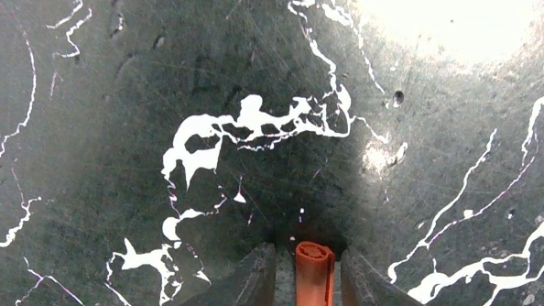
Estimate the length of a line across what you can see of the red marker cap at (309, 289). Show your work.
True span ≈ 1.4 cm
Endpoints: (296, 289), (332, 289)
Span in pixels = 332 - 296 = 36 px
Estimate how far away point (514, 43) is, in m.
0.12
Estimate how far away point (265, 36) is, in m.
0.11
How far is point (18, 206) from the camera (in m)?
0.14
